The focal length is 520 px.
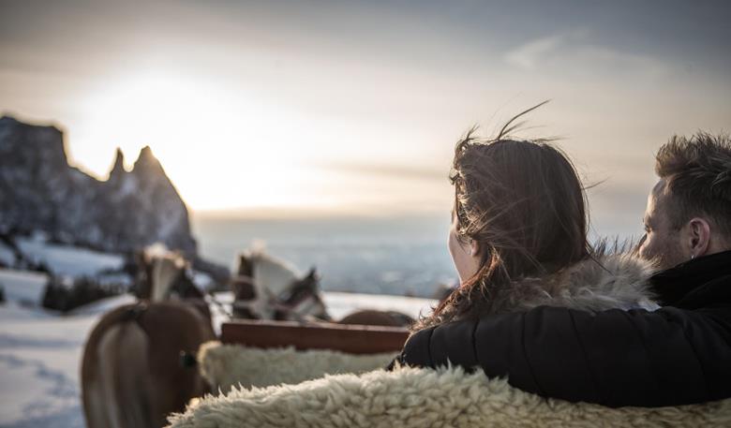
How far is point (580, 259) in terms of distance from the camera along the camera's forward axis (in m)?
1.01

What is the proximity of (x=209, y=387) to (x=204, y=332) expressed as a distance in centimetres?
42

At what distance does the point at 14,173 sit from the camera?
15812 mm

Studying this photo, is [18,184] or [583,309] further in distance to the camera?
[18,184]

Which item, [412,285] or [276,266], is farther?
[412,285]

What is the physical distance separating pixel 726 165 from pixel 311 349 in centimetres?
202

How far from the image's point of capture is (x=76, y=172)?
1669cm

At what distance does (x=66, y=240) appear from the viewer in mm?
15156

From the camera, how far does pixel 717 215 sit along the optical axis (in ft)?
4.08

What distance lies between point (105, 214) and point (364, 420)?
16278 millimetres

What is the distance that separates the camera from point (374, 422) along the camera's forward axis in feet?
2.76

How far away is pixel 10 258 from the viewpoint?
14352mm

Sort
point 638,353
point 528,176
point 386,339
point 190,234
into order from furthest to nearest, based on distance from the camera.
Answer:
point 190,234
point 386,339
point 528,176
point 638,353

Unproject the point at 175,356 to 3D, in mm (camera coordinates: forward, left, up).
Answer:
(3744, 1371, -1029)

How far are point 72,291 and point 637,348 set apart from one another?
550 inches

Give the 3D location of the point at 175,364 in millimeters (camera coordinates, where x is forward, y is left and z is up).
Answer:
(3744, 1371, -1090)

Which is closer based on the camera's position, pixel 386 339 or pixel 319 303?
pixel 386 339

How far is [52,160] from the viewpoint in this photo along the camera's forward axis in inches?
662

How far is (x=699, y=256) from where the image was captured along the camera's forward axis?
4.03 ft

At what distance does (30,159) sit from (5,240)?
9.75 feet

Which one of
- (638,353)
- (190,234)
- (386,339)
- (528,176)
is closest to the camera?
(638,353)

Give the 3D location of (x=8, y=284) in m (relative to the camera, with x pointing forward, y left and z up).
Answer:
(12.43, 8.55, -1.69)

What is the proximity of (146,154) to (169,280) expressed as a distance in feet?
8.90
